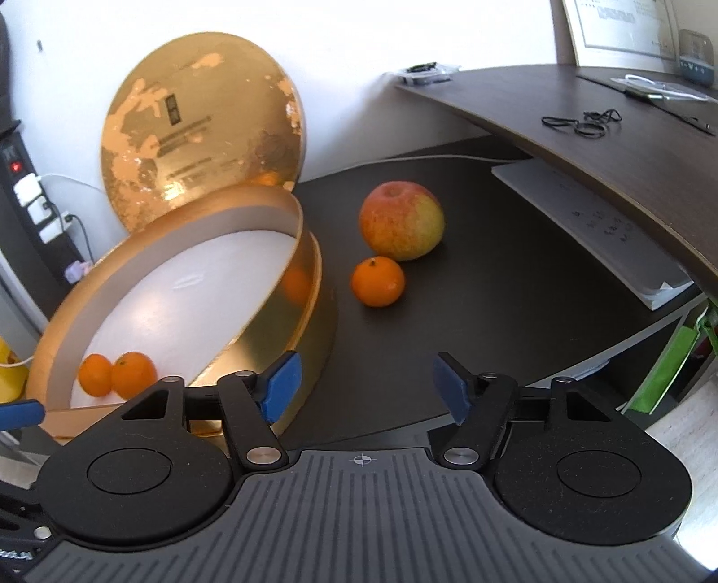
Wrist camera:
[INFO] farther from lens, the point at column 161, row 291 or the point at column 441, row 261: point at column 161, row 291
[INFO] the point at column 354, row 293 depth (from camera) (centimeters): 29
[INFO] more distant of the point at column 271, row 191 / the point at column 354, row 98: point at column 354, row 98
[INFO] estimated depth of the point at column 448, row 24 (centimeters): 43
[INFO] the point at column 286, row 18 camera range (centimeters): 39
